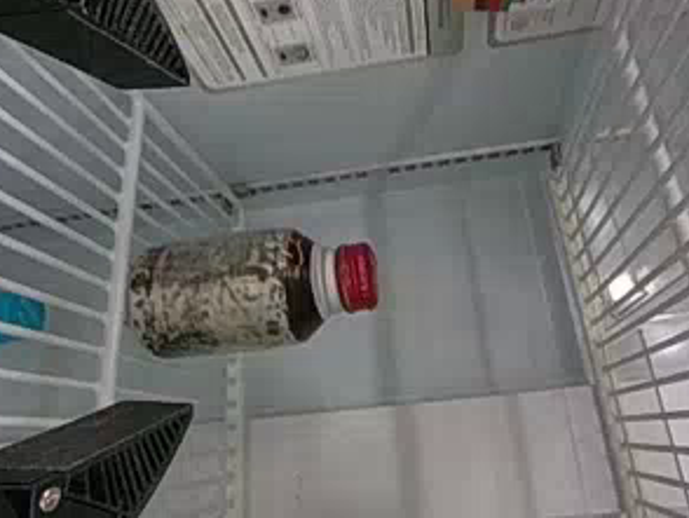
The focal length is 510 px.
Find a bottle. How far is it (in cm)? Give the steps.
Position in the image: (235, 291)
Edge pixels: (130, 304), (377, 276)
Size in the image = √((377 - 130)² + (304 - 276)²) = 249 px
Actual size ≈ 12.9 cm
Depth = focal length × actual size / size in the image = 510 × 12.9 / 249 = 26.4 cm
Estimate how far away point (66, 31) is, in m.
0.12
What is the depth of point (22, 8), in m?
0.11
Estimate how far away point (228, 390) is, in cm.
39.4
